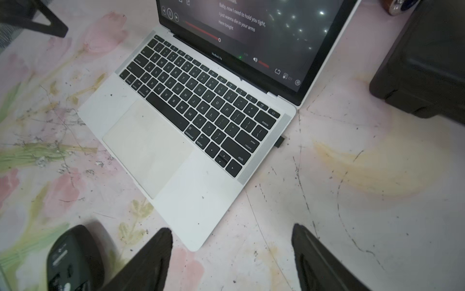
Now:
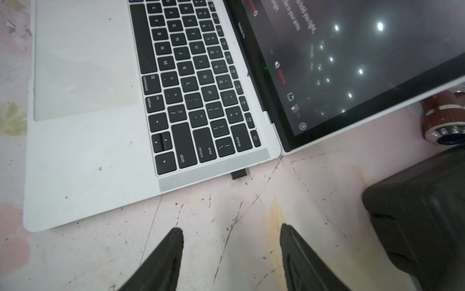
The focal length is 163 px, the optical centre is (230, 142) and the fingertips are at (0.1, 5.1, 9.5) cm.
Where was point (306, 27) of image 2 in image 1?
[258, 25]
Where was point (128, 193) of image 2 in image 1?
[226, 198]
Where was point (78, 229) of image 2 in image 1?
[215, 236]
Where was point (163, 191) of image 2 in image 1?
[244, 184]
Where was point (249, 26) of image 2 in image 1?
[221, 50]
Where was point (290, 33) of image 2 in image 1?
[251, 35]
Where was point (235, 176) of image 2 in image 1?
[278, 145]
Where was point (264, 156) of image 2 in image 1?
[287, 119]
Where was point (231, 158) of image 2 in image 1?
[268, 136]
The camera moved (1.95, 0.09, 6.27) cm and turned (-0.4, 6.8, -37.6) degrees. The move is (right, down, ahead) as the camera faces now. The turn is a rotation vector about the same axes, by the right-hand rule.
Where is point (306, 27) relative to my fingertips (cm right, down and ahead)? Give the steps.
Match in image 1: (258, 25)
Lens distortion: small
Without the rotation = (258, 25) rotated by (0.4, -6.8, 37.6) degrees = (303, 62)
Disparity in y = 62 - 27 = 35 px
Pixels from centre = 62 - 142 = -80 px
Depth = (focal length × move down - pixels from centre × move ahead) / disparity = (163 × 0.09 - (-80) × 6.27) / 35 = (14.67 - (-501.6)) / 35 = 516.27 / 35 = 14.8 cm
Right of the camera ≈ 7.0 cm
Down from the camera ≈ -9.8 cm
Offset = (right, down, depth) - fingertips = (7.0, -9.8, 14.8) - (0.1, 5.1, 9.5) = (6.9, -14.9, 5.3) cm
Would the fingertips close on that exact spot? no
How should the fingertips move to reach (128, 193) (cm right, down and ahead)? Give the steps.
Match in image 1: (226, 198)
Lens distortion: small, but non-square pixels can throw off triangulation
Depth by eye ≈ 13.4 cm
Right of the camera ≈ -8.4 cm
Down from the camera ≈ 3.9 cm
Offset = (right, down, depth) - fingertips = (-8.4, 3.9, 13.4) - (0.1, 5.1, 9.5) = (-8.5, -1.2, 3.9) cm
Would the fingertips close on that exact spot? no
